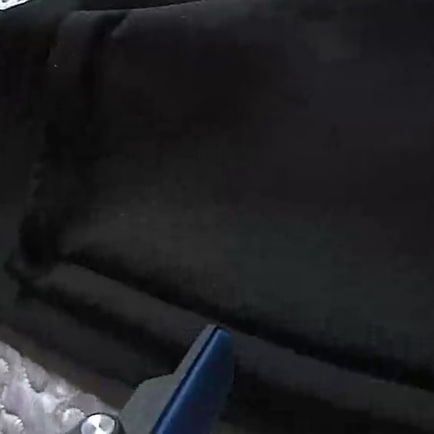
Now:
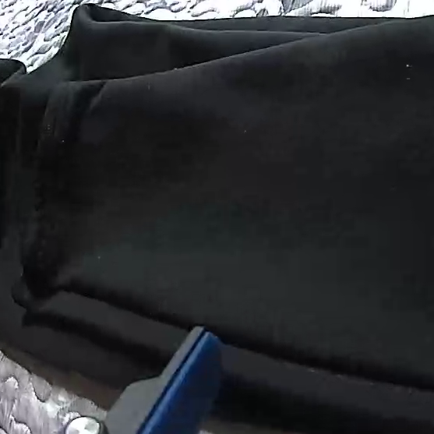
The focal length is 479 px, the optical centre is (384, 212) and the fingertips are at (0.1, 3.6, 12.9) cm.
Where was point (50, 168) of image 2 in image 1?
[57, 114]
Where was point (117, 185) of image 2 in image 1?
[136, 138]
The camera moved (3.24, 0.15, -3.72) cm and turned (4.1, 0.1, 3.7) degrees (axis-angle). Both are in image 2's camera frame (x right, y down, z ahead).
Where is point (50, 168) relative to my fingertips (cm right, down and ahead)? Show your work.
In image 1: (57, 114)
Lens distortion: too large to triangulate
Depth by eye ≈ 21.6 cm
Right of the camera ≈ -18.4 cm
Down from the camera ≈ -2.4 cm
From the fingertips = (right, down, depth) - fingertips = (-18.4, -2.4, 21.6) - (0.1, 3.6, 12.9) = (-18.5, -6.0, 8.7) cm
Would the fingertips close on that exact spot? no
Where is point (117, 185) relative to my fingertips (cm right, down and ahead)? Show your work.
In image 1: (136, 138)
Lens distortion: too large to triangulate
Depth by eye ≈ 20.7 cm
Right of the camera ≈ -13.0 cm
Down from the camera ≈ -1.3 cm
From the fingertips = (right, down, depth) - fingertips = (-13.0, -1.3, 20.7) - (0.1, 3.6, 12.9) = (-13.1, -4.9, 7.8) cm
Would the fingertips close on that exact spot? no
